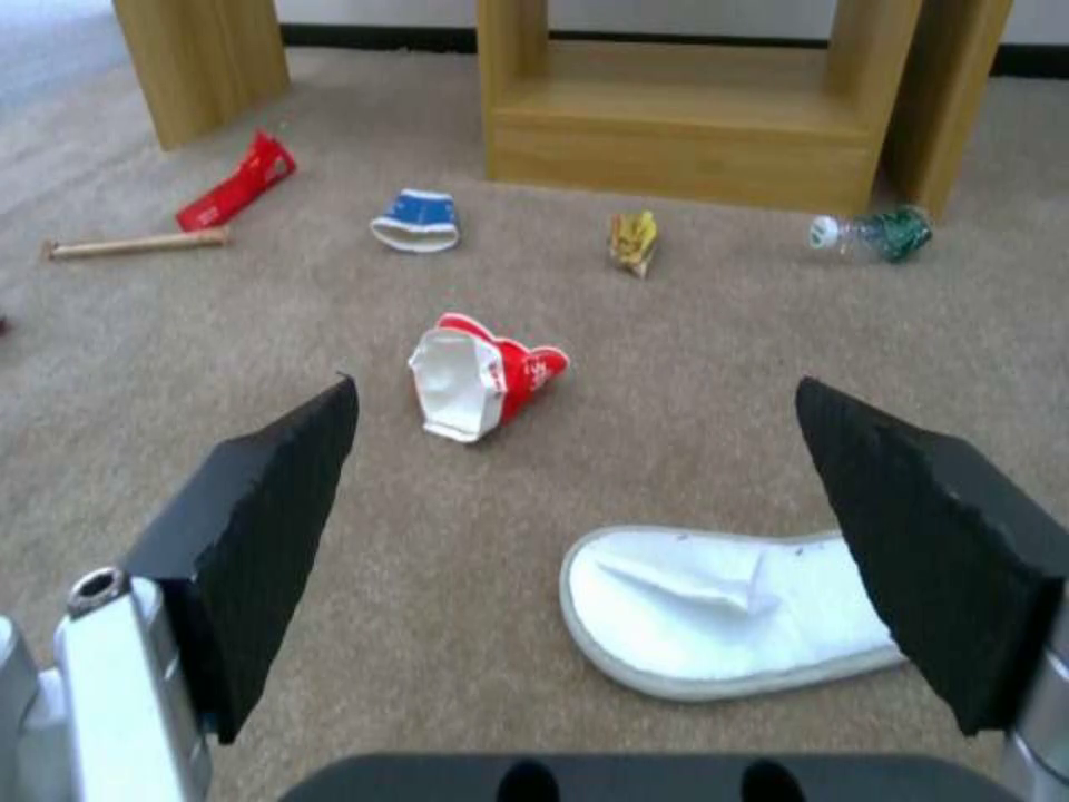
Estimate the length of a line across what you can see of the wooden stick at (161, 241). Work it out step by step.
Actual span: about 27.5 cm
Endpoints: (43, 252), (229, 235)
Apparent span = sqrt((229 - 43)^2 + (252 - 235)^2) = 187 px
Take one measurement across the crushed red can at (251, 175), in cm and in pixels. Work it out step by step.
Actual span: about 20.5 cm
Endpoints: (197, 230), (282, 145)
Apparent span = sqrt((282 - 197)^2 + (230 - 145)^2) = 120 px
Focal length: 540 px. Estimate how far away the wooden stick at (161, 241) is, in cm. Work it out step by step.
Depth = focal length * actual span / apparent span = 540 * 27.5 / 187 = 79.4 cm
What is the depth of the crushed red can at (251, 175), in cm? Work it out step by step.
Depth = focal length * actual span / apparent span = 540 * 20.5 / 120 = 92.2 cm
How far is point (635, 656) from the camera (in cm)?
34.8
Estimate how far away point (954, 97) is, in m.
0.664
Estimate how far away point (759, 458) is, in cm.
48.1
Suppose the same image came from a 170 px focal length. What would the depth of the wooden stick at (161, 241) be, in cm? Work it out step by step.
Depth = focal length * actual span / apparent span = 170 * 27.5 / 187 = 25.0 cm
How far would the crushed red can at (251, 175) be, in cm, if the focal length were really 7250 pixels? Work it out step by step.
Depth = focal length * actual span / apparent span = 7250 * 20.5 / 120 = 1238.5 cm
